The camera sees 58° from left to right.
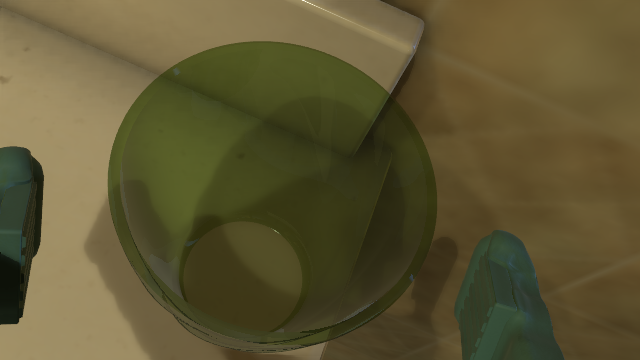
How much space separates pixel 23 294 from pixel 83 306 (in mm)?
91

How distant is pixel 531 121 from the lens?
9.14 inches

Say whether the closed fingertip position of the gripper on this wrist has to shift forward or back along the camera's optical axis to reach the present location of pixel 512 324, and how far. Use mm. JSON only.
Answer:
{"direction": "back", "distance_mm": 32}

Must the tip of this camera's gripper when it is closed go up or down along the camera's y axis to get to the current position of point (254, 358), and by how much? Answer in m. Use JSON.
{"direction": "down", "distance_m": 0.051}

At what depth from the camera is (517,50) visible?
20.4 cm

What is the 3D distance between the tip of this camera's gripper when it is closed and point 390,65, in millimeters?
78

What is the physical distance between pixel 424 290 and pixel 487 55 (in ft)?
0.80

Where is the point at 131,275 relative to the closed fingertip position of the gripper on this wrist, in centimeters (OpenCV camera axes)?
(-5.7, 2.0, 5.2)

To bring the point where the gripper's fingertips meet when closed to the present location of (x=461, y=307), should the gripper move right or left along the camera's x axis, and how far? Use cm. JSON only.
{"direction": "right", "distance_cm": 6.0}

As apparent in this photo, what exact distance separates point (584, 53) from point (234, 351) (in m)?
0.17

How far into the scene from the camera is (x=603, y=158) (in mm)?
236

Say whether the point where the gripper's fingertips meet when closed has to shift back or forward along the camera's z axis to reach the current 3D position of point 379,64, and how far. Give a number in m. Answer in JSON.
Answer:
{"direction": "forward", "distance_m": 0.034}

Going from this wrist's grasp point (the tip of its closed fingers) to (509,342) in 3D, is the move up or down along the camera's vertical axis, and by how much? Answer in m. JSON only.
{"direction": "down", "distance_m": 0.022}

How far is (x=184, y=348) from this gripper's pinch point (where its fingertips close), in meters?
0.07

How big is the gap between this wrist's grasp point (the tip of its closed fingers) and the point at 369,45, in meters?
0.08

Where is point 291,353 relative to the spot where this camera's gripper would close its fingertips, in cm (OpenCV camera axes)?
(0.5, 5.1, 5.3)

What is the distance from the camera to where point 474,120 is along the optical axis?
0.800 ft

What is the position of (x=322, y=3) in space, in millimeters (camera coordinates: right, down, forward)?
(1, -60, 198)

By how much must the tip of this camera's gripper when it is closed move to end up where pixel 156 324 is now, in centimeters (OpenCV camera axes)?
(-4.6, 3.8, 4.7)

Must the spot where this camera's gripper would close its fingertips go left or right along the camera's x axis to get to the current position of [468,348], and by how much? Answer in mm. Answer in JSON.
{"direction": "right", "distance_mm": 56}
